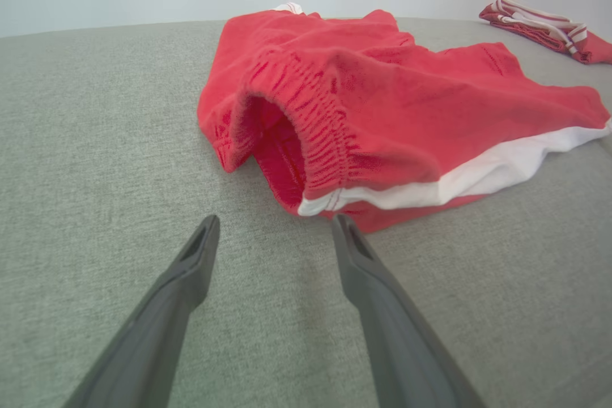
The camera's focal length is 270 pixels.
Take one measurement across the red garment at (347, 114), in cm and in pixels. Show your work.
True size ≈ 22.3 cm
Edge pixels: (209, 77), (537, 167)
Apparent size = √((537 − 209)² + (167 − 77)²) = 340 px
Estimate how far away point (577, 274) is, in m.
0.145
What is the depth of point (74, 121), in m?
0.175
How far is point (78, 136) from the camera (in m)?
0.166
